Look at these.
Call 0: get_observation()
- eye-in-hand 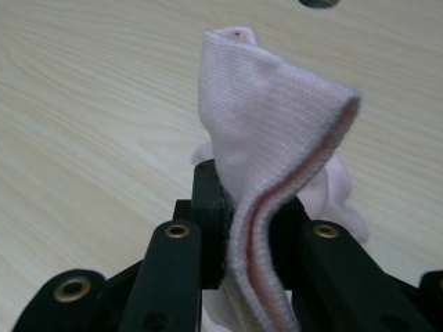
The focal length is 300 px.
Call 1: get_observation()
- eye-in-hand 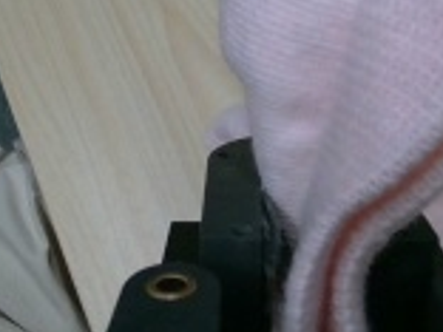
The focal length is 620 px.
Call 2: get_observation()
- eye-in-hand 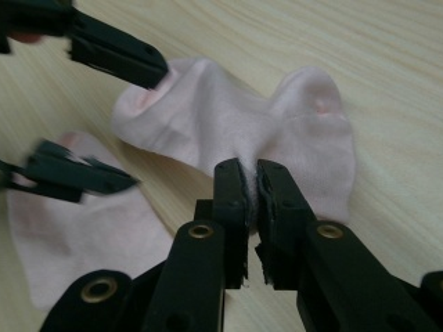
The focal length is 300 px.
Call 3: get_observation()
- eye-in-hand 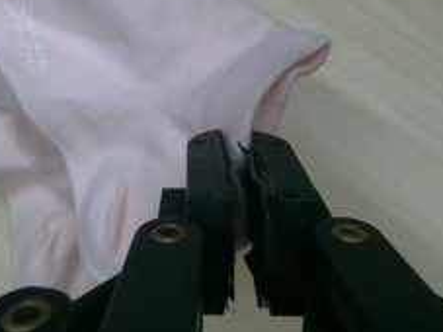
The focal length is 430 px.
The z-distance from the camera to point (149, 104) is 0.12 metres.
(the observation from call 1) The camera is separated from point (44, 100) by 0.23 metres.
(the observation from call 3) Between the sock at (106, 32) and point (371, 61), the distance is 0.12 metres.
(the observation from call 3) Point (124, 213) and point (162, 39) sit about 0.05 metres from each other.
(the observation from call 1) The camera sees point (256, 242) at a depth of 0.08 metres.
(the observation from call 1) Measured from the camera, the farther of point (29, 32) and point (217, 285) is point (29, 32).
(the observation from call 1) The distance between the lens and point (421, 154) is 0.07 metres.
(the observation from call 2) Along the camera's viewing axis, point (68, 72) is 0.25 metres out.
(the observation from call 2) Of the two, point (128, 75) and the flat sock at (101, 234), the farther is the flat sock at (101, 234).
